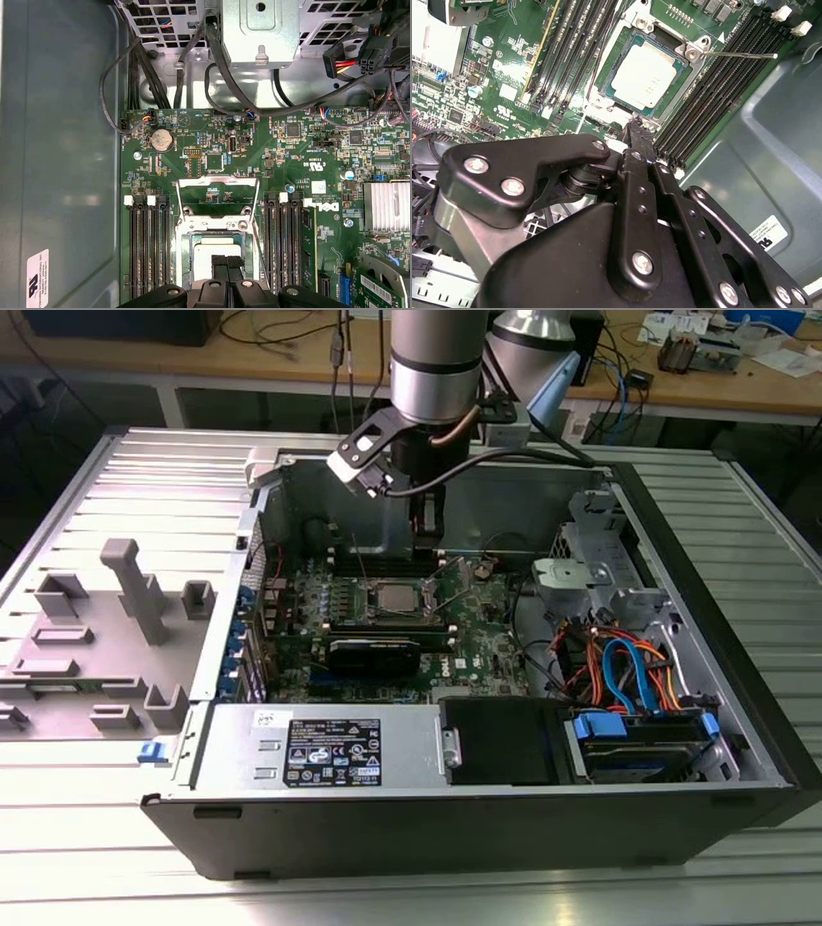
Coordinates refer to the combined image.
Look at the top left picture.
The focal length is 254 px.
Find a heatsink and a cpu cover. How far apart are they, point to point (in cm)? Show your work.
Heatsink: at (386, 204), depth ≈ 21.9 cm
Cpu cover: at (215, 179), depth ≈ 23.2 cm
Difference across the image ≈ 15.0 cm
Depth difference = 23.2 − 21.9 = 1.3 cm
Distance = √(difference across the image² + depth difference²) = √(15.0² + 1.3²) = 15.1 cm
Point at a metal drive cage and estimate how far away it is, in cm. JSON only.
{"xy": [259, 32], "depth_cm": 15.9}
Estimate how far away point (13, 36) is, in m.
0.116
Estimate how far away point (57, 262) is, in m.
0.145
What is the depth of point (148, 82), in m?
0.252
